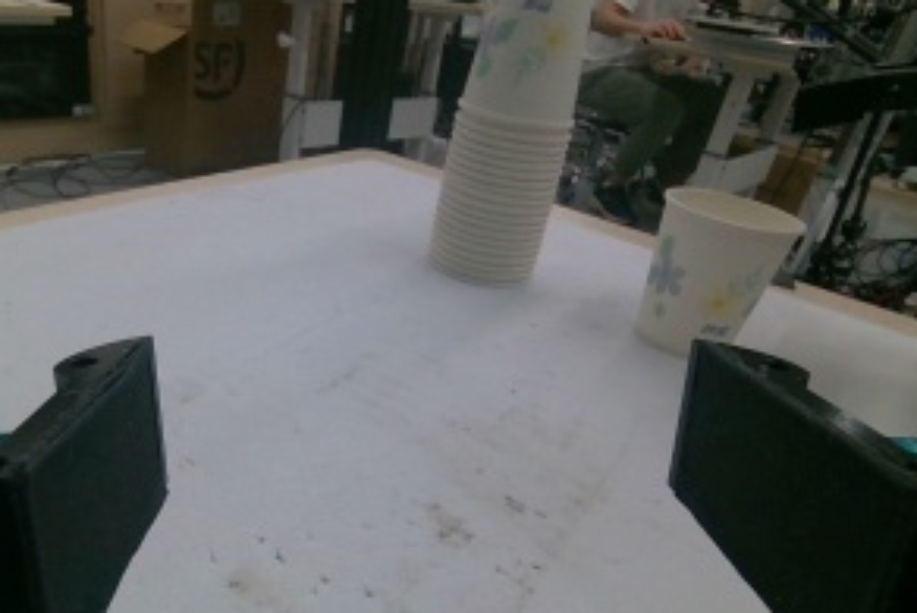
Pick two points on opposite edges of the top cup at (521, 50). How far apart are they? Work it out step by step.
Actual size ~ 5.9 cm
Opposite edges: (479, 43), (581, 61)
Size in pixels = sqrt((581 - 479)**2 + (61 - 43)**2) = 104 px
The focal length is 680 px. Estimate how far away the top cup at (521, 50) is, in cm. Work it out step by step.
Depth = focal length * actual size / size in pixels = 680 * 5.9 / 104 = 38.6 cm
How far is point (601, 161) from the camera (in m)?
3.050
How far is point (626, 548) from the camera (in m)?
0.243
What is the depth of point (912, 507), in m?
0.062
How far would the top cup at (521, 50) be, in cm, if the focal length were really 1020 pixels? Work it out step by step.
Depth = focal length * actual size / size in pixels = 1020 * 5.9 / 104 = 57.9 cm
